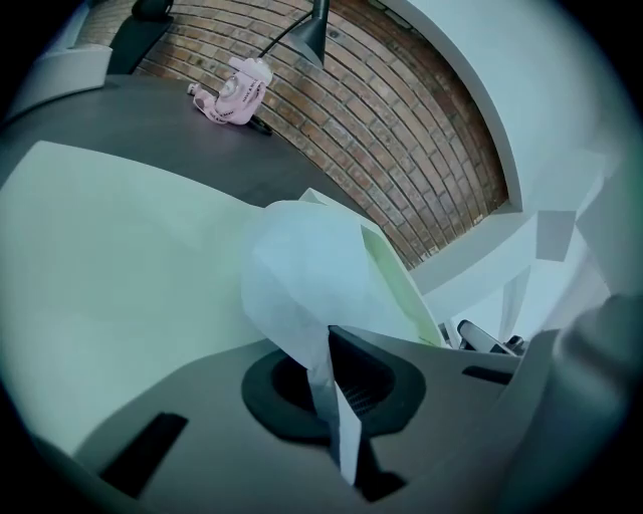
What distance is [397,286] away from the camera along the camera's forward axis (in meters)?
0.294

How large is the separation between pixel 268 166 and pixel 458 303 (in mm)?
1109

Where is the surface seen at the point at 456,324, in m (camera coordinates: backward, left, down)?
(-1.113, -1.298, 0.672)

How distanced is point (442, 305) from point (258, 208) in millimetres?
1002

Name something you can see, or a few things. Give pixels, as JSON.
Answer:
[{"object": "paper", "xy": [300, 262]}, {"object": "folder", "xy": [121, 251]}]

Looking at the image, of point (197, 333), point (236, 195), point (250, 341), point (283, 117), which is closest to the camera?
point (197, 333)

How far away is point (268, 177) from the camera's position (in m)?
0.244

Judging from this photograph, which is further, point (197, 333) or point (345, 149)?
point (345, 149)

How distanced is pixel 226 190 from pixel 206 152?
0.090 metres

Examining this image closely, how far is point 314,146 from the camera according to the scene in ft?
1.653

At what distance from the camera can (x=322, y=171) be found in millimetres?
555

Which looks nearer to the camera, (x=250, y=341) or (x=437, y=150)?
(x=250, y=341)

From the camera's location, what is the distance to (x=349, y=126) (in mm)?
450

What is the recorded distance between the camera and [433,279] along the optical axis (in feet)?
2.249

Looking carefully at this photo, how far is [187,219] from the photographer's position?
0.097 meters

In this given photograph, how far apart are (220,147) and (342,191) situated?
0.464 m

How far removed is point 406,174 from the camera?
1.740ft

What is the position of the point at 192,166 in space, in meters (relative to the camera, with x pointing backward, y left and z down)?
(-0.133, 0.156, -0.108)
